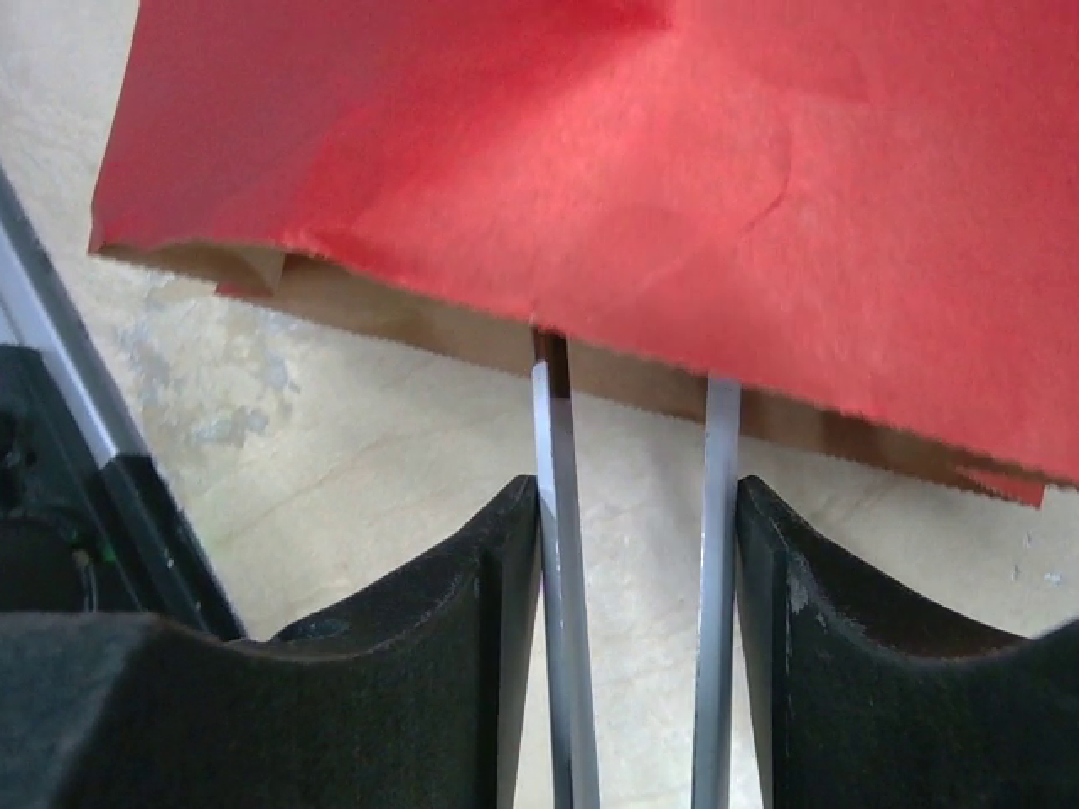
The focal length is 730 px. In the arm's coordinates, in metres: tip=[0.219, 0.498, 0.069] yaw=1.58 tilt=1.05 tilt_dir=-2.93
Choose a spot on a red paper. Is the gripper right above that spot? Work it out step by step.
Red paper: at (1017, 304)
Going straight down, the gripper lands at: (706, 493)
Offset right in the picture: about 0.067 m
Offset up in the picture: about 0.023 m
Picture right, in the arm's axes = (cos(yaw), sin(yaw)) = (cos(1.58), sin(1.58)) = (-0.009, 1.000)
Picture up, in the arm's axes = (-sin(yaw), cos(yaw)) = (-1.000, -0.009)
Move = offset right * picture right + offset up * picture up = 0.067 * (-0.009, 1.000) + 0.023 * (-1.000, -0.009) = (-0.024, 0.067) m
Goal = tip + move = (0.219, 0.498) + (-0.024, 0.067) = (0.195, 0.565) m
Length of the move = sqrt((-0.024)^2 + 0.067^2) = 0.071 m
Lined up (within 0.02 m)? 0.071 >= 0.02, so no
